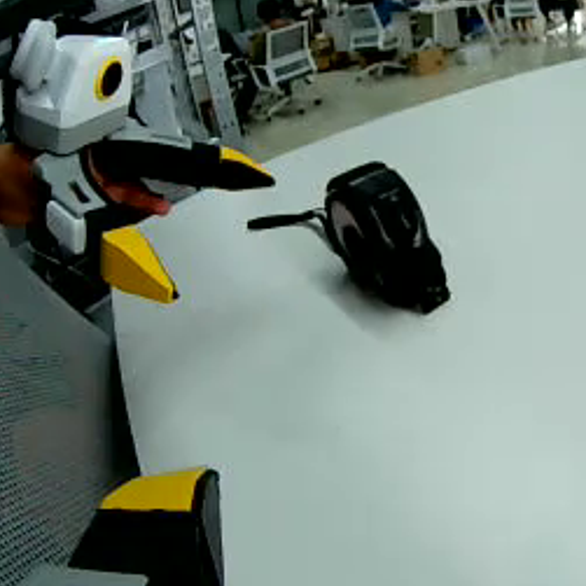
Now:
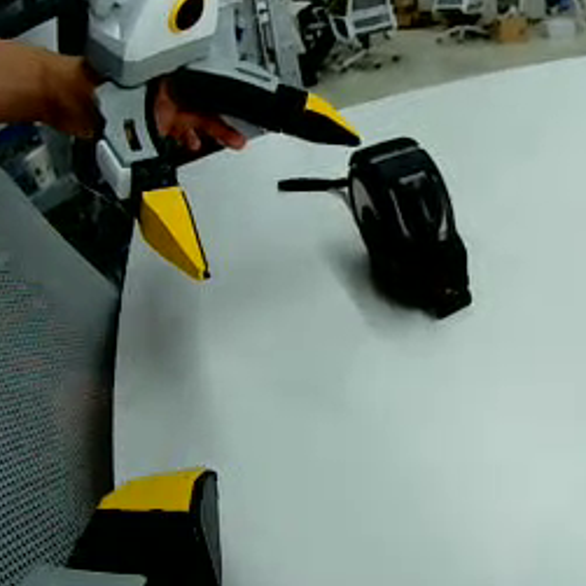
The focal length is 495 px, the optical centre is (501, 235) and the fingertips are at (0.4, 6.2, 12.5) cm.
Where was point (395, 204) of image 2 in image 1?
[376, 218]
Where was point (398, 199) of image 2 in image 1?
[378, 214]
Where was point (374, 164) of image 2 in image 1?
[353, 186]
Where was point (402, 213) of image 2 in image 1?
[384, 225]
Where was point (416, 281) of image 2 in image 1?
[399, 284]
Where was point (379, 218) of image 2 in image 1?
[361, 233]
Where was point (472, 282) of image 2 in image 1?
[449, 280]
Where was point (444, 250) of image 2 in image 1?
[421, 255]
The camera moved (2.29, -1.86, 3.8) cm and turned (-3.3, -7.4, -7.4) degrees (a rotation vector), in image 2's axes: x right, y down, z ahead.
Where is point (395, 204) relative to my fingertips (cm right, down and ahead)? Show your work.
Same point in image 1: (376, 218)
Lens distortion: small
Corrected for the turn = (376, 218) rotated by (3.3, 7.4, 7.4) degrees = (447, 179)
Shift in x = 447 - 395 = 52 px
Pixels from centre = 447 - 501 = -54 px
Depth = (focal length · move right - pixels from centre · move ahead) / shift = (495 · 2.29 - (-54) · 3.8) / 52 = (1133.55 - (-205.2)) / 52 = 1338.75 / 52 = 25.7 cm
Right of the camera = (x - centre x) · depth / focal length = (395 - 501) · 25.7 / 495 = -5.5 cm
Down from the camera = (y - centre y) · depth / focal length = (204 - 235) · 25.7 / 495 = -1.6 cm
From the fingertips = (right, down, depth) - fingertips = (-5.5, -1.6, 25.7) - (0.4, 6.2, 12.5) = (-5.9, -7.8, 13.2) cm
Between the fingers? no
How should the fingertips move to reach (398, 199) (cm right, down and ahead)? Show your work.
Same point in image 1: (378, 214)
Lens distortion: small
Corrected for the turn = (378, 214) rotated by (3.3, 7.4, 7.4) degrees = (449, 175)
Shift in x = 449 - 398 = 51 px
Pixels from centre = 449 - 501 = -52 px
Depth = (focal length · move right - pixels from centre · move ahead) / shift = (495 · 2.29 - (-52) · 3.8) / 51 = (1133.55 - (-197.6)) / 51 = 1331.15 / 51 = 26.1 cm
Right of the camera ≈ -5.6 cm
Down from the camera ≈ -1.9 cm
From the fingertips = (right, down, depth) - fingertips = (-5.6, -1.9, 26.1) - (0.4, 6.2, 12.5) = (-6.0, -8.1, 13.6) cm
Between the fingers? no
